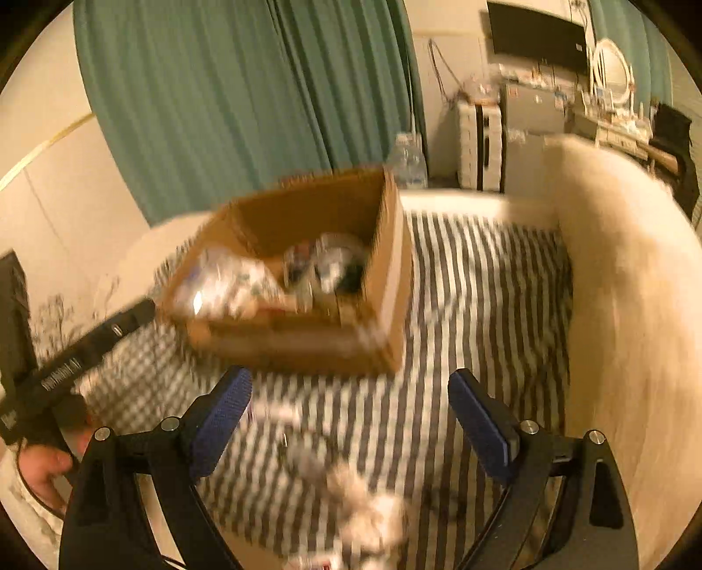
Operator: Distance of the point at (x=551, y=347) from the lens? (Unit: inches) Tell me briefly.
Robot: The point at (x=551, y=347) has a depth from the camera of 9.4 in.
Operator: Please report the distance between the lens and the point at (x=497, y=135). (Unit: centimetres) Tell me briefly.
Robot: The distance between the lens and the point at (x=497, y=135) is 117.2 cm.
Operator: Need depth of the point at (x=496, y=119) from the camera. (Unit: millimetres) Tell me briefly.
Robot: Seen from the camera, the point at (x=496, y=119) lies at a depth of 1107 mm.
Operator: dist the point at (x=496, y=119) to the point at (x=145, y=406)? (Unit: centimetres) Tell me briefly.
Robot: The Euclidean distance from the point at (x=496, y=119) to the point at (x=145, y=406) measures 180.2 cm.
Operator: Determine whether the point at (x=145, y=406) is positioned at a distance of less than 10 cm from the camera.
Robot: no
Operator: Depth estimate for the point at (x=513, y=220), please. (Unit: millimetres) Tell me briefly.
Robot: The estimated depth of the point at (x=513, y=220) from the camera is 402 mm.
